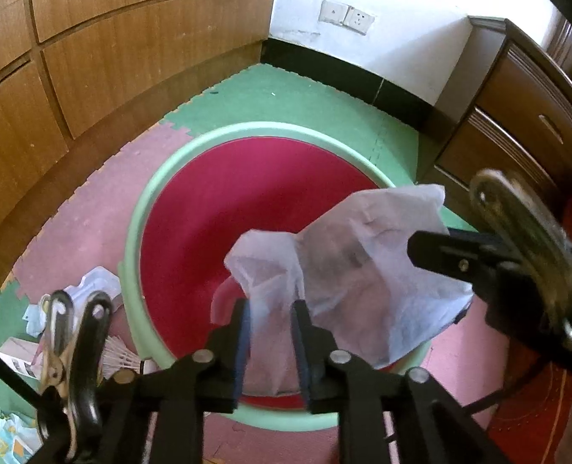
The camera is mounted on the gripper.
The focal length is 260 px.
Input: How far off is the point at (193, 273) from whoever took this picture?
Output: I'd estimate 28.9cm.
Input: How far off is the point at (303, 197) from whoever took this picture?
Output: I'd estimate 29.6cm.
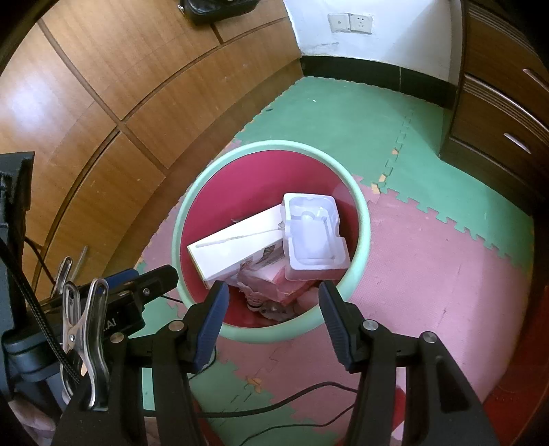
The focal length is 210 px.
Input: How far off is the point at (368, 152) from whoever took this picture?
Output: I'd estimate 53.8cm.
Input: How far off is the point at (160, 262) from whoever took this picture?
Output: I'd estimate 59.6cm.
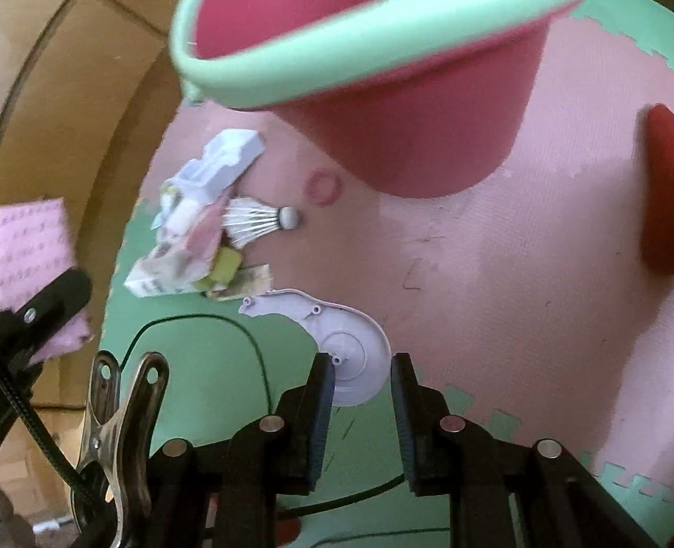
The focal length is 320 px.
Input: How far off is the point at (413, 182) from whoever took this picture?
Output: I'd estimate 25.9cm.
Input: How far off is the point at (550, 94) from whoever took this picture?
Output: I'd estimate 26.6cm.
